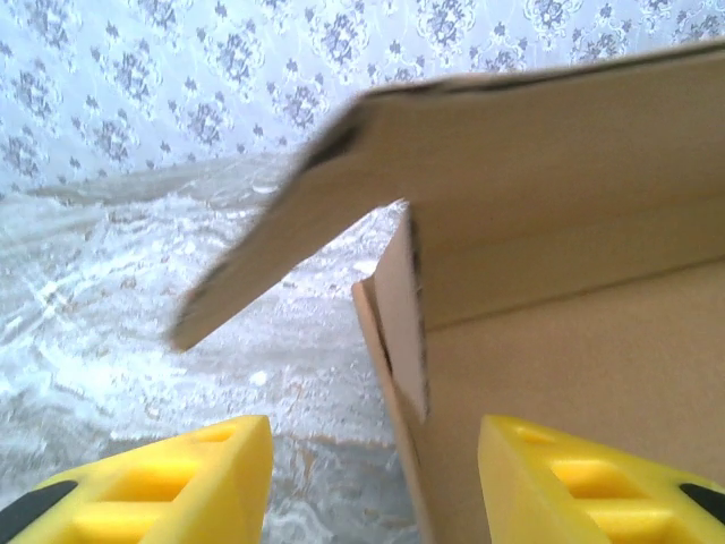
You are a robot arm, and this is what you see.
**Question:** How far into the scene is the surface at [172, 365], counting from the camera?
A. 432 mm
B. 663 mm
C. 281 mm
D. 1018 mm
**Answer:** C

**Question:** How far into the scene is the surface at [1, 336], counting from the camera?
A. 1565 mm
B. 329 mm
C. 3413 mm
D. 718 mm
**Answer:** B

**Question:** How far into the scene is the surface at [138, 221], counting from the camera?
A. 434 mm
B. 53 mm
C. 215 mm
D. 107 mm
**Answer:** A

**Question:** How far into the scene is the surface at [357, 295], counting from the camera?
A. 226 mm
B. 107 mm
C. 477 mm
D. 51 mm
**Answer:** A

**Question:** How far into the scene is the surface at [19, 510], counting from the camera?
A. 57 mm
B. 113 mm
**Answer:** A

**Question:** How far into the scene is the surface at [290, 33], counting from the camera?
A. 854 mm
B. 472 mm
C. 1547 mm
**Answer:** B

